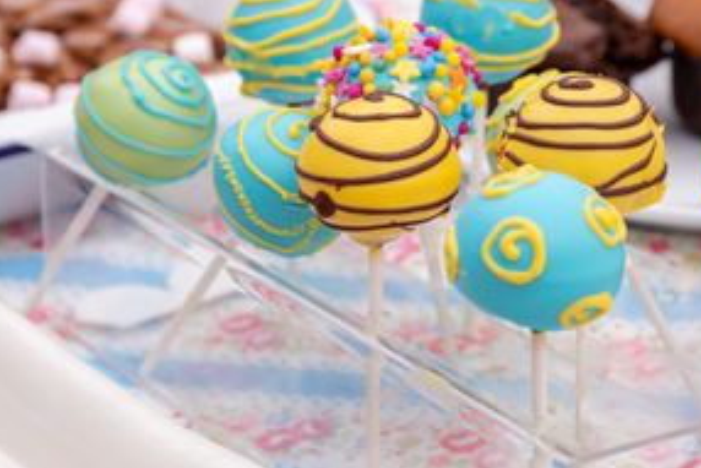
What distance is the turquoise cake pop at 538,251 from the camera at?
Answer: Maybe 69 cm.
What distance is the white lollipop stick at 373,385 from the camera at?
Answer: Maybe 77 cm.
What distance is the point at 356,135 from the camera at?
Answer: Maybe 72 cm.
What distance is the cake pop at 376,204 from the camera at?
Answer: Maybe 73 cm.
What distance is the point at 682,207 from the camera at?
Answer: Maybe 91 cm.
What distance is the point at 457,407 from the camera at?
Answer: Maybe 75 cm.
